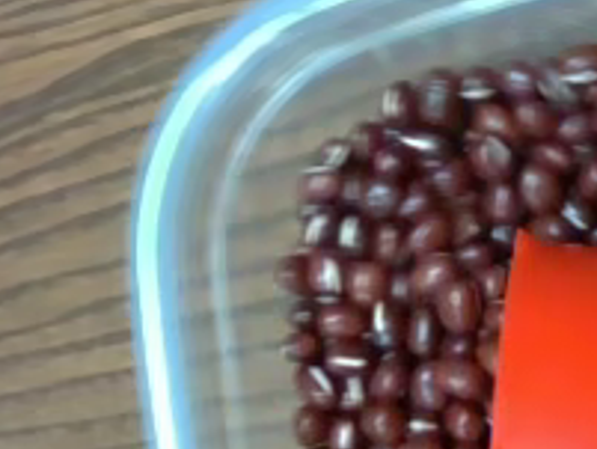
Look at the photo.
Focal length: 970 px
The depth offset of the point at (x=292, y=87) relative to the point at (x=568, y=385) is 1.0 inches.
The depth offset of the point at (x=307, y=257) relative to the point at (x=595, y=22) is 0.9 inches.
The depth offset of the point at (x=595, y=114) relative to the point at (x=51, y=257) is -4.3 inches.
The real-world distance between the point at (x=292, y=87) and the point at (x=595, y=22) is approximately 1.7 inches.
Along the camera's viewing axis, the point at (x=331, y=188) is 6.1 inches out.
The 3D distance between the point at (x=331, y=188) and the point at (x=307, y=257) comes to 0.5 inches.
